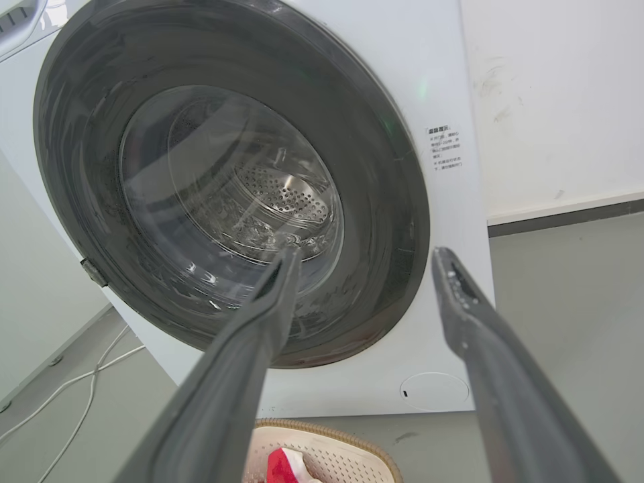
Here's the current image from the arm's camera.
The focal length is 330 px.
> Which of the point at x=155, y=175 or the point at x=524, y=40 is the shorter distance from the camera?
the point at x=155, y=175
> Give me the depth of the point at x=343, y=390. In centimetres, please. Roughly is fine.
~60 centimeters
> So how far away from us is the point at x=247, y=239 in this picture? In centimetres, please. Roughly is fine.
~54 centimeters
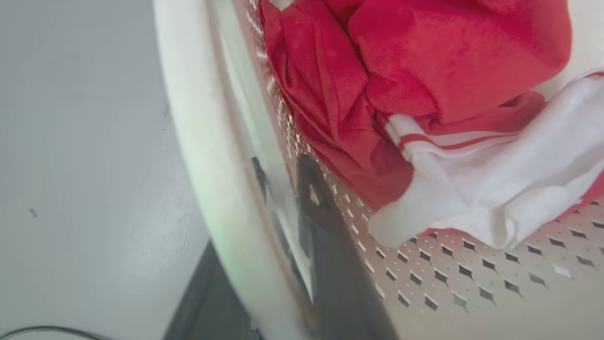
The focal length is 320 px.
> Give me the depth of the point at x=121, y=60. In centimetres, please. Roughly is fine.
~40 centimeters
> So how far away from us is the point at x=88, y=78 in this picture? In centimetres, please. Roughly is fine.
~41 centimeters
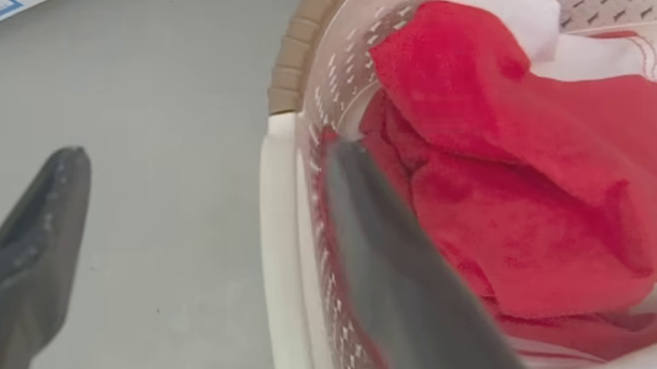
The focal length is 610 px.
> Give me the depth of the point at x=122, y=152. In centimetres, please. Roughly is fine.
~36 centimeters
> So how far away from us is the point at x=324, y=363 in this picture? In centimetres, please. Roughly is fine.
~19 centimeters
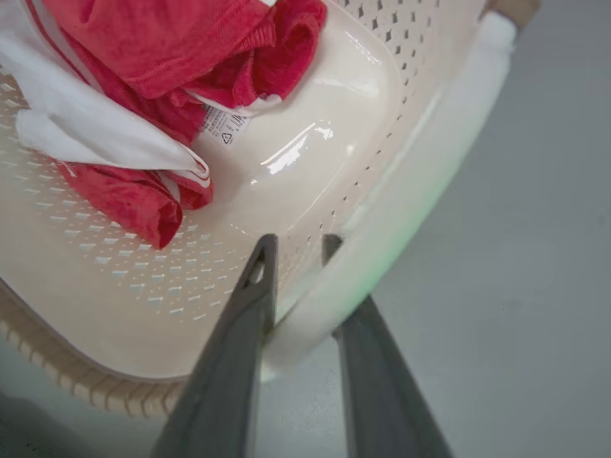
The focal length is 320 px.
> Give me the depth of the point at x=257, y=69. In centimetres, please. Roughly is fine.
~26 centimeters
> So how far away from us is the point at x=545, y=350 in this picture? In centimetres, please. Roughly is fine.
~26 centimeters
